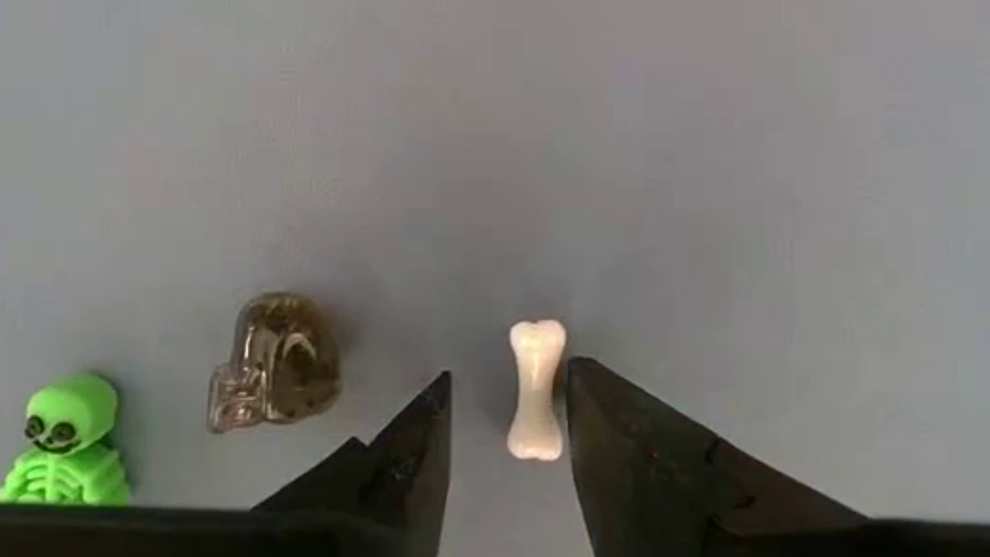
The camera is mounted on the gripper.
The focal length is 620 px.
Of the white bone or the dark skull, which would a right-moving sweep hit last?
the white bone

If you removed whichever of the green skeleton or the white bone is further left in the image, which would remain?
the white bone

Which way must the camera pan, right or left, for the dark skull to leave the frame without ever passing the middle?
right

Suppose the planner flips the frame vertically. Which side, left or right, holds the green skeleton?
left

